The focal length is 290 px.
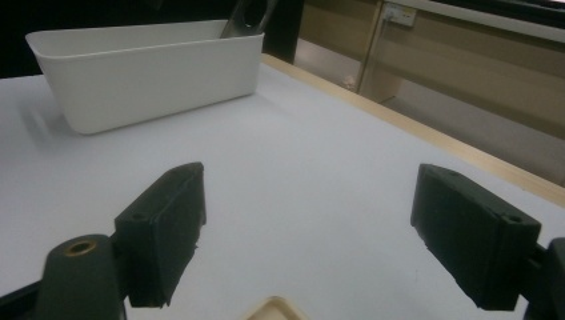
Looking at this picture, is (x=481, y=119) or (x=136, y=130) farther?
(x=481, y=119)

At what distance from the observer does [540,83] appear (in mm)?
1232

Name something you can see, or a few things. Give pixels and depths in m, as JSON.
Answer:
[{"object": "plate", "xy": [247, 16], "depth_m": 0.455}]

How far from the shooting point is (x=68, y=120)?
1.071 feet

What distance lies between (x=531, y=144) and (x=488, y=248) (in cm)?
238.6

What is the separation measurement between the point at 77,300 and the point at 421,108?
2397 mm

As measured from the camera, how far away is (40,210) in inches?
9.72

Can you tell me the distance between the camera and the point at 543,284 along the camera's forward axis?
0.061 metres

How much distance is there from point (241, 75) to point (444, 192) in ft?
1.264

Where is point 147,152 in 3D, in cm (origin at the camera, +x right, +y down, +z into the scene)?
(-15.1, -0.8, 32.5)

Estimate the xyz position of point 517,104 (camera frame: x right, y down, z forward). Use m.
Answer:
(1.079, -0.254, 1.315)

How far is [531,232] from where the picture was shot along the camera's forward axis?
65mm

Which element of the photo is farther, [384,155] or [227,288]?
[384,155]

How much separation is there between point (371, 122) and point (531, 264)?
1.294ft

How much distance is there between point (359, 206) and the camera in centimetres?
29.2

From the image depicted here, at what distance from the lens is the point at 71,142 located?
1.064 feet

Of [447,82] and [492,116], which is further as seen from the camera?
[492,116]

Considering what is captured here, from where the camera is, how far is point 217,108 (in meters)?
0.421
